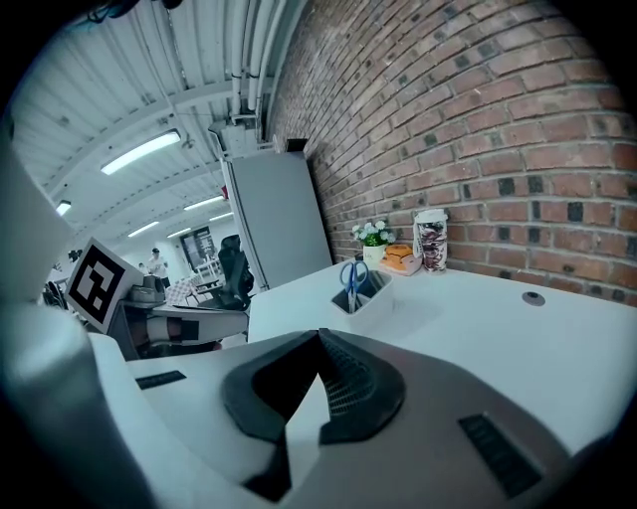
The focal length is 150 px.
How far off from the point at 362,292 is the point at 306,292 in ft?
0.849

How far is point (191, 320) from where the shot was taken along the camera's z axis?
10.7cm

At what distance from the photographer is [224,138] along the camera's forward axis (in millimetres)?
1634

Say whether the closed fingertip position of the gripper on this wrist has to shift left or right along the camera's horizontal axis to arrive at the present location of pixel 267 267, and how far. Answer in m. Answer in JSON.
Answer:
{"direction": "left", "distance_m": 0.319}

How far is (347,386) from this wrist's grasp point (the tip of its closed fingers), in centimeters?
4.8

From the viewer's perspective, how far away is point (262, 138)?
189.8 centimetres

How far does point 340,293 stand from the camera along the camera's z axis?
329 millimetres

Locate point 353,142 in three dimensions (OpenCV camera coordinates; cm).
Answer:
(15.5, -52.5, 58.8)

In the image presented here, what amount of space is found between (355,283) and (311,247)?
0.715 meters

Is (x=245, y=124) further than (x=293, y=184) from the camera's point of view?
Yes

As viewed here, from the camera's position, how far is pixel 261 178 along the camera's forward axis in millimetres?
826

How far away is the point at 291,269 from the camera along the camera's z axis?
3.168ft

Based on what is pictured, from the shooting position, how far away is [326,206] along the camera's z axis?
102.0cm

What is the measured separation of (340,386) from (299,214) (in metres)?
0.956

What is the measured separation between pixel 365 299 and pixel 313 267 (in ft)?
2.476

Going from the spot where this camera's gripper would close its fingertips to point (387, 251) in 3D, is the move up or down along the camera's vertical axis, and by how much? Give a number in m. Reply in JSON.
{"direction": "up", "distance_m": 0.074}

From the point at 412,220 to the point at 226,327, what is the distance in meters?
0.597

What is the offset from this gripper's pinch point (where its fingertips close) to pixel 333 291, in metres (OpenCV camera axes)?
(0.052, 0.062, 0.376)

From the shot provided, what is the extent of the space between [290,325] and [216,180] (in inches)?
166.08

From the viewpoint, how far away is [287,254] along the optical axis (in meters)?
0.943

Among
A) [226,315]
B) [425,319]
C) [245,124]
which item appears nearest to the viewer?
[226,315]

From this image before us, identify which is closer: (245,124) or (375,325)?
(375,325)

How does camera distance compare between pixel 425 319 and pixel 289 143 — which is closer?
pixel 425 319

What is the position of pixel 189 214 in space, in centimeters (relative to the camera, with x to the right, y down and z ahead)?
(-341.7, -111.4, 314.7)

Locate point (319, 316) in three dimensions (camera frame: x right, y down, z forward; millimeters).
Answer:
(0, 156, 376)

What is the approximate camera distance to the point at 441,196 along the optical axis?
366 millimetres

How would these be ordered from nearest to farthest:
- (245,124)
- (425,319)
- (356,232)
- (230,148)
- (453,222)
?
(425,319) < (453,222) < (356,232) < (245,124) < (230,148)
